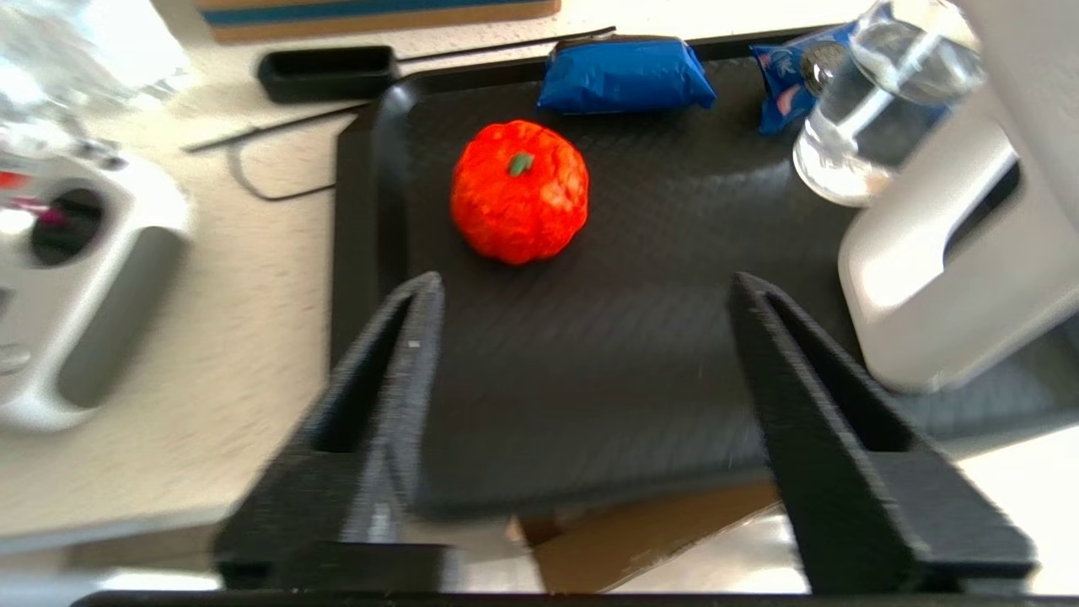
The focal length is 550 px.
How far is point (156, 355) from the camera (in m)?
0.31
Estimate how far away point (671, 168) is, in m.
0.36
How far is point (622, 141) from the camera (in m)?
0.37
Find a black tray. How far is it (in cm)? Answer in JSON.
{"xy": [641, 354], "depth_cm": 30.0}
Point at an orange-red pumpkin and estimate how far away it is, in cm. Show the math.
Pixel: (520, 191)
Endpoints: (451, 190), (588, 195)
Size in the image = sqrt((588 - 451)**2 + (195 - 190)**2) = 137 px
True size ~ 7.6 cm
Depth = focal length * true size / size in the image = 550 * 7.6 / 137 = 30.5 cm
